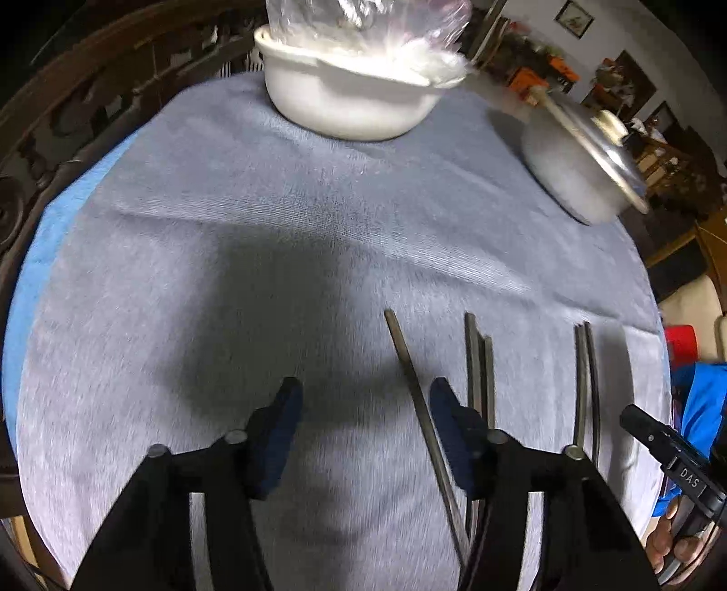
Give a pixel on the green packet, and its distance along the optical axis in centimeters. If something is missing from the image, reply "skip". skip
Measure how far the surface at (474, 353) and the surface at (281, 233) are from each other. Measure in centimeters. 13.8 cm
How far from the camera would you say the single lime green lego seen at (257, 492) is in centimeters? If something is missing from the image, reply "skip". skip
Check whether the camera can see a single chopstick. yes
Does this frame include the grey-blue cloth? yes
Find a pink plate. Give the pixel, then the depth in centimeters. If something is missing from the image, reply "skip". skip
